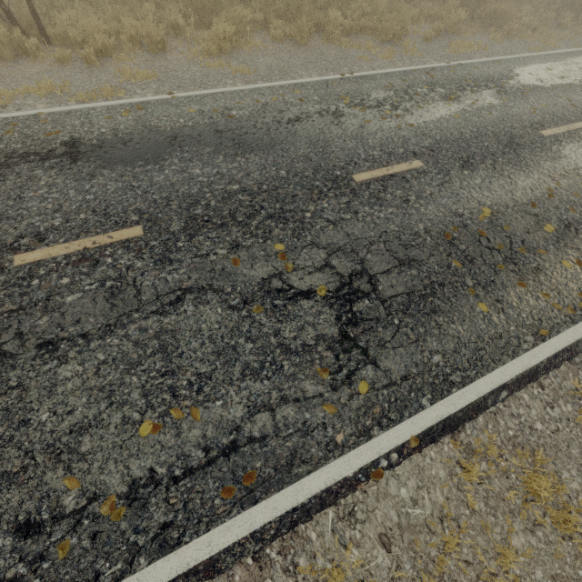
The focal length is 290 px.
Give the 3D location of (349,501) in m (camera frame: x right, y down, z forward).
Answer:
(0.58, 2.07, 2.86)

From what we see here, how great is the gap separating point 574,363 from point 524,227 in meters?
2.26

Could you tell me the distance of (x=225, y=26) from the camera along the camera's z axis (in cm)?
716

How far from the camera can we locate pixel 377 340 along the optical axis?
3.59m

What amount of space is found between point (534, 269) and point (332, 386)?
3.74 meters

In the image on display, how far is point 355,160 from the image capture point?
17.4ft

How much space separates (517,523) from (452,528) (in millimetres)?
752

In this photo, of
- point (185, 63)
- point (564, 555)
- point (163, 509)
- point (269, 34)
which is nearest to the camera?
point (163, 509)

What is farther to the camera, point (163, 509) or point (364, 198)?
point (364, 198)

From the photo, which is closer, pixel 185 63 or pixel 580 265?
pixel 580 265

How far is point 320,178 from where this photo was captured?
4.95 m

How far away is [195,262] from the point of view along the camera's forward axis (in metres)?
3.84

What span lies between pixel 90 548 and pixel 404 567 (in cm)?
275

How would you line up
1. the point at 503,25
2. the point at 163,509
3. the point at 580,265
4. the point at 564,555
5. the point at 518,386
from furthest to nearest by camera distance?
the point at 503,25, the point at 580,265, the point at 518,386, the point at 564,555, the point at 163,509

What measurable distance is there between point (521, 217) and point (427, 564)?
5176 mm

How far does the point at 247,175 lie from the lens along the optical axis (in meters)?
4.82

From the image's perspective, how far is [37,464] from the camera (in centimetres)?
263

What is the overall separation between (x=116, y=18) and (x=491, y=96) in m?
9.86

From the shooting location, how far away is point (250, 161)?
502 cm

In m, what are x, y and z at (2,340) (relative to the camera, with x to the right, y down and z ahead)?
(-3.08, 0.53, 3.10)

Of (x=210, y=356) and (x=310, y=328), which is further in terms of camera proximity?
(x=310, y=328)

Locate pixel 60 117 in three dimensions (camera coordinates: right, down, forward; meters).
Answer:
(-4.18, -3.14, 5.28)

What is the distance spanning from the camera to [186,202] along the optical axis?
4.37 m
